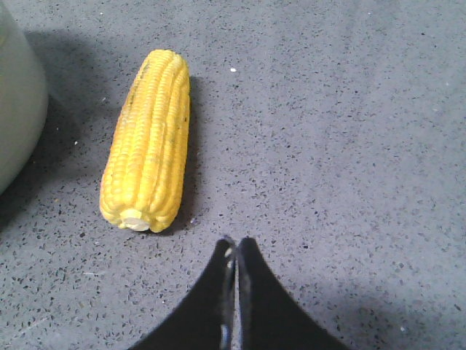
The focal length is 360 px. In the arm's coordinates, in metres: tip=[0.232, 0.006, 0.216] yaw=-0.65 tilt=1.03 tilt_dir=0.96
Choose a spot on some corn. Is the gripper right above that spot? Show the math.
Corn: pixel (141, 186)
Where the gripper would land: (251, 342)
Gap right in the image ≈ -0.058 m
Gap up in the image ≈ 0.075 m
Image right, in the arm's axes = (cos(yaw), sin(yaw)) = (cos(-0.65), sin(-0.65)) = (0.796, -0.605)
Image up, in the arm's axes = (-sin(yaw), cos(yaw)) = (0.605, 0.796)
Move = gap right × image right + gap up × image up = -0.058 × (0.796, -0.605) + 0.075 × (0.605, 0.796) = (-0.001, 0.095) m
Goal = tip + move = (0.232, 0.006) + (-0.001, 0.095) = (0.231, 0.101) m
Length of the move = √((-0.001)² + 0.095²) = 0.095 m
Lined up (within 0.02 m)? 0.095 ≥ 0.02, so no
